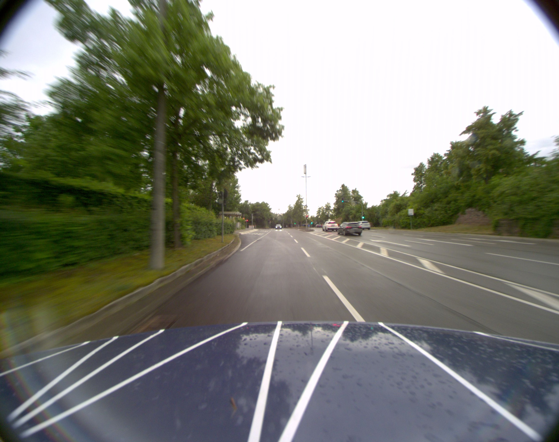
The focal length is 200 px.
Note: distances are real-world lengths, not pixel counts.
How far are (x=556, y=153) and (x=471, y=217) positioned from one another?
27.9 feet

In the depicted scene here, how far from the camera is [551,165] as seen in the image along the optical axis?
598 inches

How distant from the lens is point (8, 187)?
581cm

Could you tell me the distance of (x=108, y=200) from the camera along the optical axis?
9.23 m

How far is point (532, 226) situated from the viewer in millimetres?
12679

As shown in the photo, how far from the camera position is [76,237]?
157 inches

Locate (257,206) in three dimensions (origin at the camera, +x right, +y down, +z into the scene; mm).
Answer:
(-8491, -6249, 72331)

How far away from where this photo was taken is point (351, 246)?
42.1ft

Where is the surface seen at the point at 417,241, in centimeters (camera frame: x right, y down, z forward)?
(1021, 137, 1466)

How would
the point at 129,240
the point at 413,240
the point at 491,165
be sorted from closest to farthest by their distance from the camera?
1. the point at 129,240
2. the point at 413,240
3. the point at 491,165

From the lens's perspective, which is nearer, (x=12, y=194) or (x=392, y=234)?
(x=12, y=194)

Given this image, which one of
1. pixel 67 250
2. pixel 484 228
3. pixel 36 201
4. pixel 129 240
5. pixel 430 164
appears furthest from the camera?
pixel 430 164

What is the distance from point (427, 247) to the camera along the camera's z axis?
11.4m

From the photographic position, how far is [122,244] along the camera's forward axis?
533 centimetres

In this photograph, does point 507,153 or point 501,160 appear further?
point 501,160

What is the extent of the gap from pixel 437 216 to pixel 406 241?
49.2ft

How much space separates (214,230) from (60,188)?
6.92m

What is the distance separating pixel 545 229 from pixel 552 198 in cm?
193

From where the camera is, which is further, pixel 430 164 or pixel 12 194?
pixel 430 164

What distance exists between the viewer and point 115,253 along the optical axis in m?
5.21

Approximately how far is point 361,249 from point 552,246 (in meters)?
10.3

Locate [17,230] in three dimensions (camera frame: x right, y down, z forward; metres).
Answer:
(-4.29, 0.12, 3.20)

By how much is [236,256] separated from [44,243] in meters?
6.67
